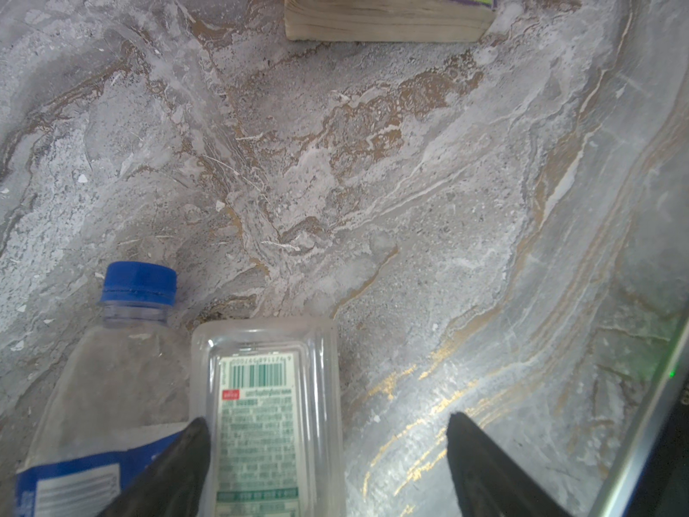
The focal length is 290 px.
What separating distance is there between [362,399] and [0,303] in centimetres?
21.0

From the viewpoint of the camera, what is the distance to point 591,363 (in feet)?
0.539

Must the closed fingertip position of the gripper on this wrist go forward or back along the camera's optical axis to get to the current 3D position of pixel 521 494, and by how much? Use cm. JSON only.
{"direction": "back", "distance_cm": 2.9}

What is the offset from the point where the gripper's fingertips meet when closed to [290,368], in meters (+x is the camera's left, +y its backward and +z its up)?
(0.013, -0.005, 0.018)

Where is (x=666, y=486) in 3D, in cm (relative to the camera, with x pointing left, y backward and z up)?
(-16.2, -15.2, -10.7)

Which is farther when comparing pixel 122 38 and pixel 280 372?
pixel 122 38

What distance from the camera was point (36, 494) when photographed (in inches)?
3.35

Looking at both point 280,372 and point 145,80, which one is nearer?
point 280,372

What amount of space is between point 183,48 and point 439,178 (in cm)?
18.5

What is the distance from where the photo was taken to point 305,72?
19.2 cm

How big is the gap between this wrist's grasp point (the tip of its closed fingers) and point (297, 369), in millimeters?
22

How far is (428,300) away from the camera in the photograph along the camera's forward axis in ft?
0.546

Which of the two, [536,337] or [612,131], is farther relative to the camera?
[612,131]

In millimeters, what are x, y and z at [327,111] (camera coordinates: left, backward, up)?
(12, -187, 87)

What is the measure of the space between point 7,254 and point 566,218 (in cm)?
33.0

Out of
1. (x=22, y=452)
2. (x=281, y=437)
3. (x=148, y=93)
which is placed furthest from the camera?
(x=148, y=93)

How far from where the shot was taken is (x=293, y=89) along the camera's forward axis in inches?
7.44

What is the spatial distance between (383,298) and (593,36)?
0.220 m

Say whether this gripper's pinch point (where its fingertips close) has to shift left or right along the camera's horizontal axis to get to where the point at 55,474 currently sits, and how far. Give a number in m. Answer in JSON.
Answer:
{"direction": "left", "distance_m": 0.089}

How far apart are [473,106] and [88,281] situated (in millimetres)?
253

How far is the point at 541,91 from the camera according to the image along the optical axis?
197 mm

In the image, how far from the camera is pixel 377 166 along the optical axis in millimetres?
181

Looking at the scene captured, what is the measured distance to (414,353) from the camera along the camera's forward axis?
160 mm

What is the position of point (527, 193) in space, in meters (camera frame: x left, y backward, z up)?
(-0.110, -0.183, 0.036)

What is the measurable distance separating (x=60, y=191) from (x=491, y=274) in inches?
10.25

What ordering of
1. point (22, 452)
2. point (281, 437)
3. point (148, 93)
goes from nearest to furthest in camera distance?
point (281, 437) < point (22, 452) < point (148, 93)

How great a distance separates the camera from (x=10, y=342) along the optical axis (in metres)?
0.149
